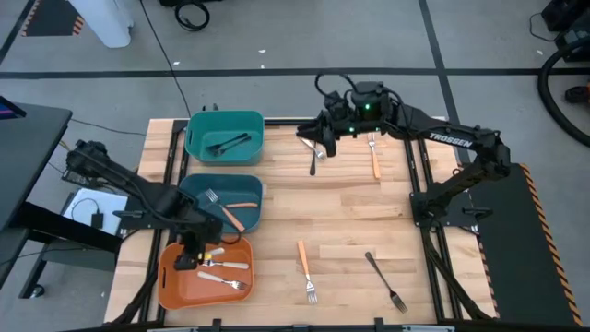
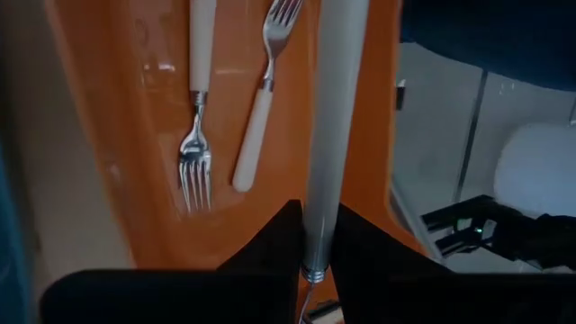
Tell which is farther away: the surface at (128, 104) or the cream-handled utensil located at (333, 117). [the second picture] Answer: The surface at (128, 104)
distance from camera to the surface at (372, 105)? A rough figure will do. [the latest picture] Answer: 228 millimetres
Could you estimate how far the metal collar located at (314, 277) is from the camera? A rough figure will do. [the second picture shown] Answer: 89 millimetres
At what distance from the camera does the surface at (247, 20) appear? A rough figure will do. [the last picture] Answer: 219 millimetres
